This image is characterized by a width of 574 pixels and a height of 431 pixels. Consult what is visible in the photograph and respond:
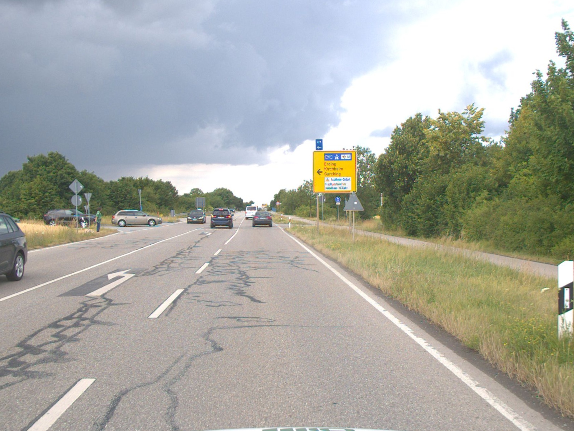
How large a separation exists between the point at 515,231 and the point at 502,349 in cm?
1823

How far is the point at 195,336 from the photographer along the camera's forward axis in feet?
23.1

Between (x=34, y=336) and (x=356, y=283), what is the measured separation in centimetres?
704

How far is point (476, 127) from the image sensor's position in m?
35.4

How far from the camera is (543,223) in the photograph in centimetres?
2050

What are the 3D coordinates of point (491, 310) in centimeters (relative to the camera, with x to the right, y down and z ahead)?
(254, 113, 727)

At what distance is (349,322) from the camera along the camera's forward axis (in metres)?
8.07

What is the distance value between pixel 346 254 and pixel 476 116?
70.3 ft

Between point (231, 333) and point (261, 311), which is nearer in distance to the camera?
point (231, 333)

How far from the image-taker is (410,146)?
42.4m

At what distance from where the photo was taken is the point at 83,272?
46.2ft

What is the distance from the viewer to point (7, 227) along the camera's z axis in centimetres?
1205

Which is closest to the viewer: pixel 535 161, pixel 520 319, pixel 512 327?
pixel 512 327

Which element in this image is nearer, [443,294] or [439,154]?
[443,294]

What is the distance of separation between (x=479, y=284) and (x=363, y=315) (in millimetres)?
3346

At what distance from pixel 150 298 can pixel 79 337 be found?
3125 mm

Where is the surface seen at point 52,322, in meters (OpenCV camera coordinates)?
(-3.14, 1.37, 7.74)

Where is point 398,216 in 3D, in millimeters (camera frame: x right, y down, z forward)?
(8540, 35, 44691)

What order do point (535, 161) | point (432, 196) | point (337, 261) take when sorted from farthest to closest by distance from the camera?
point (432, 196) > point (535, 161) > point (337, 261)

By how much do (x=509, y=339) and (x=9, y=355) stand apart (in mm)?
5065

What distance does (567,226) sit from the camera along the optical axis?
63.8 ft

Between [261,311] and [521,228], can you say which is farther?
[521,228]

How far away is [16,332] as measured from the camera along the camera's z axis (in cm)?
708
